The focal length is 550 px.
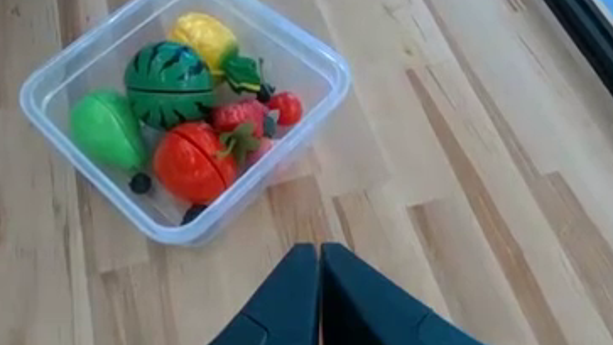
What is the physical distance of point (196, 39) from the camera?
0.38 metres

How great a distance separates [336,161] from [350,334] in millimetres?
326

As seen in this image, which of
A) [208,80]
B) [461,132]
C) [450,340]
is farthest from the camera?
[461,132]

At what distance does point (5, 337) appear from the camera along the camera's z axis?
1.121 ft

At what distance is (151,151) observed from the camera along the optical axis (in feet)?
1.29

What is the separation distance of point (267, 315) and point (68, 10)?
47.2cm

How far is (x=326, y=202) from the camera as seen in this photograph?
15.36 inches

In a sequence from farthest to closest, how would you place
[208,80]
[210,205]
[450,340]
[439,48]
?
[439,48] → [208,80] → [210,205] → [450,340]

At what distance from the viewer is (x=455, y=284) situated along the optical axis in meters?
0.36

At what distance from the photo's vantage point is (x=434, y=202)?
0.39m

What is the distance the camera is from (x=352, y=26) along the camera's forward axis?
0.46 m

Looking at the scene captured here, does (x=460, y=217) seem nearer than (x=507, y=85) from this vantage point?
Yes

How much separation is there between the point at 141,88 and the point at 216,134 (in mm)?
60

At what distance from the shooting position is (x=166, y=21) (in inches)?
18.26

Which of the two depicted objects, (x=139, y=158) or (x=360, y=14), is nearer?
(x=139, y=158)

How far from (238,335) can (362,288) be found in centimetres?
2.4

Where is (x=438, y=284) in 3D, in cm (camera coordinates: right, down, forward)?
(8.5, 7.3, 36.5)

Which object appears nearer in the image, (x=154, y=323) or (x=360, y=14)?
(x=154, y=323)

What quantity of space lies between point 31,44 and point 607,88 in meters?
0.46

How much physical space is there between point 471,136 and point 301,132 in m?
0.14

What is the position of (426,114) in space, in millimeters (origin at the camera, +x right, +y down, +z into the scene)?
(90, -44, 424)

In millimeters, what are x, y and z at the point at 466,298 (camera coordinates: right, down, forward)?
(102, 80, 361)

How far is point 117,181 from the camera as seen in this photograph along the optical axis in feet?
1.29
